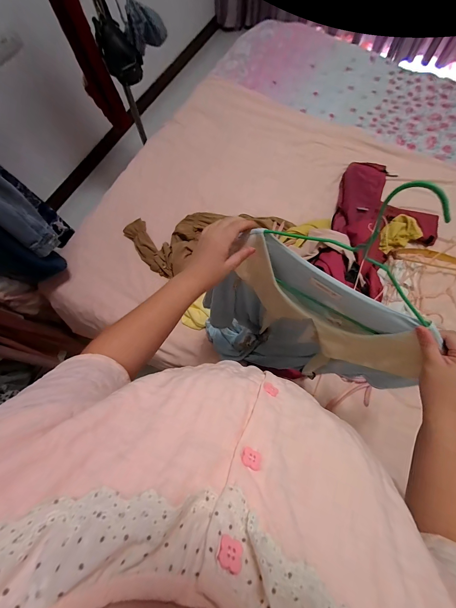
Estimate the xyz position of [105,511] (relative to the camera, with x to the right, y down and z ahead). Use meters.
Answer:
(-0.063, 0.107, 0.135)

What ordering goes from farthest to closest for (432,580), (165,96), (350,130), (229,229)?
(165,96)
(350,130)
(229,229)
(432,580)

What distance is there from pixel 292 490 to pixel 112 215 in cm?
102.6

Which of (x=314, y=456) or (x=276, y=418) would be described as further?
(x=276, y=418)

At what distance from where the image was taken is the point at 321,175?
1.023 meters

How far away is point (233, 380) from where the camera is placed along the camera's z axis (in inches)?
10.78

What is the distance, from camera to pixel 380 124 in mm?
1054

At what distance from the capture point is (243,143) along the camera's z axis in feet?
3.398

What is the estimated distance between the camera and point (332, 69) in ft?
3.826

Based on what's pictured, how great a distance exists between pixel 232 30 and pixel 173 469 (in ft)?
9.119

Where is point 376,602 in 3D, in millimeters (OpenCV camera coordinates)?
(85, 170, 149)

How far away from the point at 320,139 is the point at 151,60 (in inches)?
55.17

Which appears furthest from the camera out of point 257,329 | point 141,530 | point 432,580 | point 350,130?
point 350,130

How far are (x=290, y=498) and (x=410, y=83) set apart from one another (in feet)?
5.289

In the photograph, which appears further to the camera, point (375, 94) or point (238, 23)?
point (238, 23)

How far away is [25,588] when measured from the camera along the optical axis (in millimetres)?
119

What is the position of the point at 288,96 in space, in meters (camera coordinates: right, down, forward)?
(0.255, -0.866, 1.095)

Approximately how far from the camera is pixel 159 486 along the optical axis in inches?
6.69

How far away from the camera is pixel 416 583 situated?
162 mm

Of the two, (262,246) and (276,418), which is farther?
(262,246)

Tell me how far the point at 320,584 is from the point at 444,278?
100.7 centimetres

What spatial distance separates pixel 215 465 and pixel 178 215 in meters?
0.937

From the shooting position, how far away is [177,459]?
0.192 metres
